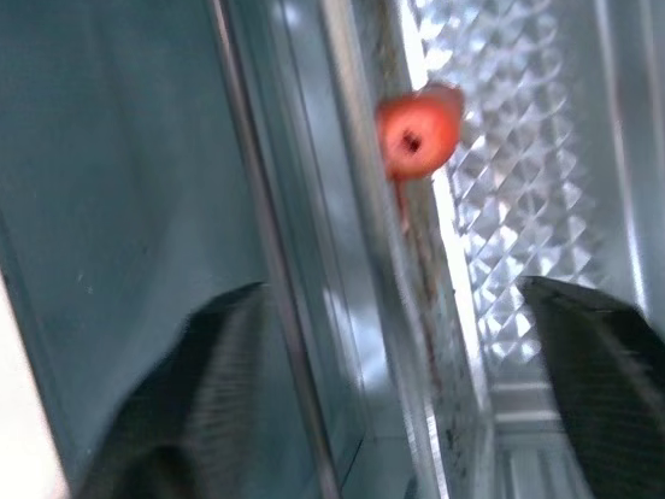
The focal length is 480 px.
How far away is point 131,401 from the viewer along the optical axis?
68 mm

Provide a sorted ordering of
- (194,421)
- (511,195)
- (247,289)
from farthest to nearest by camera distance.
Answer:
(511,195)
(247,289)
(194,421)

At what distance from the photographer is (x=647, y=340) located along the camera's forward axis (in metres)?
0.071

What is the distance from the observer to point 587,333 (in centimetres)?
7.6

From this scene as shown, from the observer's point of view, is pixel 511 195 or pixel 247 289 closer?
pixel 247 289

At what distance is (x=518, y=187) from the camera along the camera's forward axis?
275 millimetres

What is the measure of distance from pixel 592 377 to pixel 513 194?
21.9 centimetres

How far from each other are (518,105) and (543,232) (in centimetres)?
7.4

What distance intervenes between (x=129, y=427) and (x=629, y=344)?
0.073m

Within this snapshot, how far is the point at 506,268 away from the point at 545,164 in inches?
2.53

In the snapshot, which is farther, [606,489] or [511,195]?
[511,195]

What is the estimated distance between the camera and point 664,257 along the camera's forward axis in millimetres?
240

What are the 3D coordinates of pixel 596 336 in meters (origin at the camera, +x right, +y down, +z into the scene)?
(0.042, 0.014, 0.074)

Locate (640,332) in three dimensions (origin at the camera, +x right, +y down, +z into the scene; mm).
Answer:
(48, 13, 73)

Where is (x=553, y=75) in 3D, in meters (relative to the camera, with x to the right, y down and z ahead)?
(0.119, -0.094, 0.254)

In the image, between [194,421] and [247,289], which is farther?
[247,289]

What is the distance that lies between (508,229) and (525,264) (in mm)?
23

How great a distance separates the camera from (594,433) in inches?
2.94

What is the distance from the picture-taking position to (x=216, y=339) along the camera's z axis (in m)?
0.075

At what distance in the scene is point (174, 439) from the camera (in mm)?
62

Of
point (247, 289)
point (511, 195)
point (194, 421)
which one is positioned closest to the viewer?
point (194, 421)

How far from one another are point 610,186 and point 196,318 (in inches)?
9.77

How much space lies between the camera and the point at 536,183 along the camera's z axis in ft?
0.888
